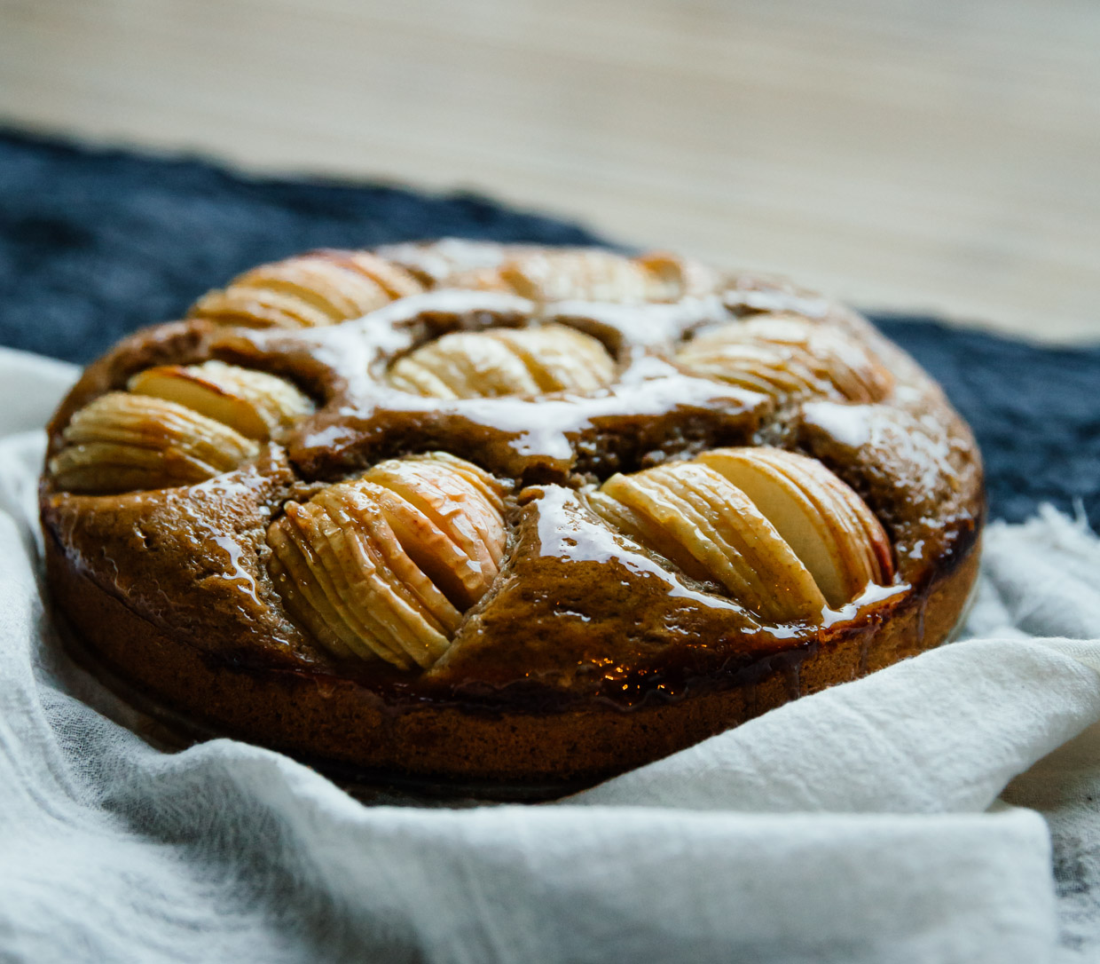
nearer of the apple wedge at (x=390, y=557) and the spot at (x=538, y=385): apple wedge at (x=390, y=557)
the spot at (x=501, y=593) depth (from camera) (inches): 17.0
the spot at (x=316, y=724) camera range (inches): 17.0
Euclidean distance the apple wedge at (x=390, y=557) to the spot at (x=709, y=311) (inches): 6.4
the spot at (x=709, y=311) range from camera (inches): 21.7
